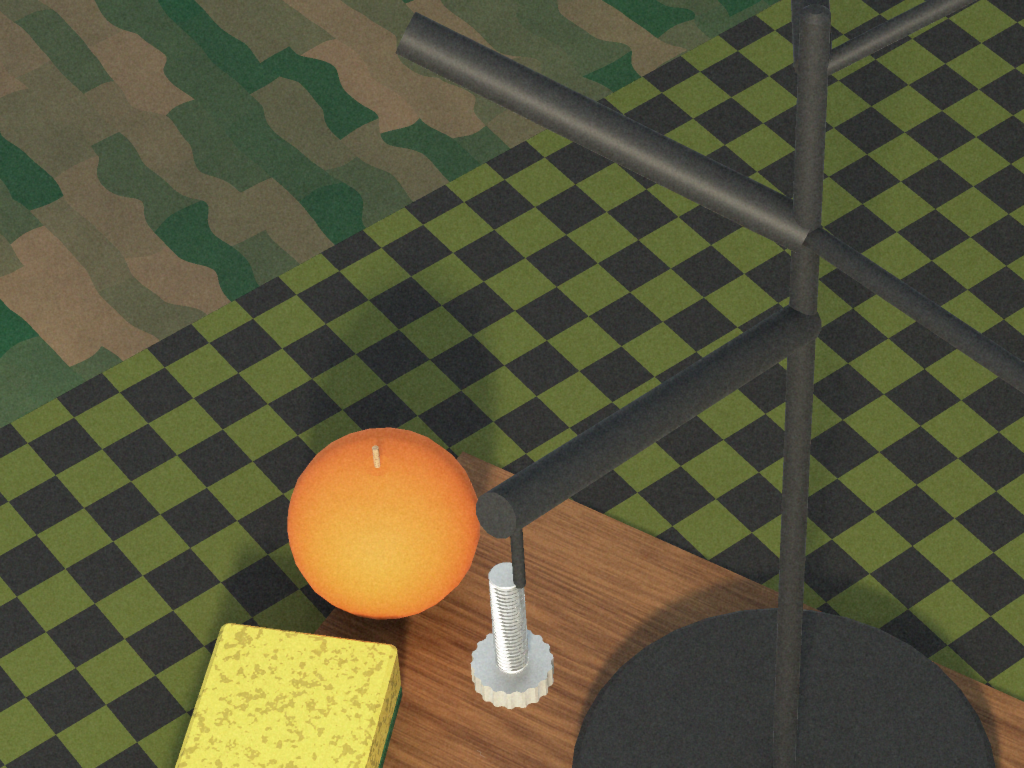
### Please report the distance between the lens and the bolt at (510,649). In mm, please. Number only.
855

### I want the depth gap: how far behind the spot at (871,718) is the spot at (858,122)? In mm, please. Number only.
240

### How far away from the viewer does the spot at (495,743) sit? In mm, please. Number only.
1131

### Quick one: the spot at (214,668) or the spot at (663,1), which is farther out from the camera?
spot at (663,1)

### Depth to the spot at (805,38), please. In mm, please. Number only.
832

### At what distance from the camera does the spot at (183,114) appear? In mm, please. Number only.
2373

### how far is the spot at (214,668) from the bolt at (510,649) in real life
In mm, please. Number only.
291

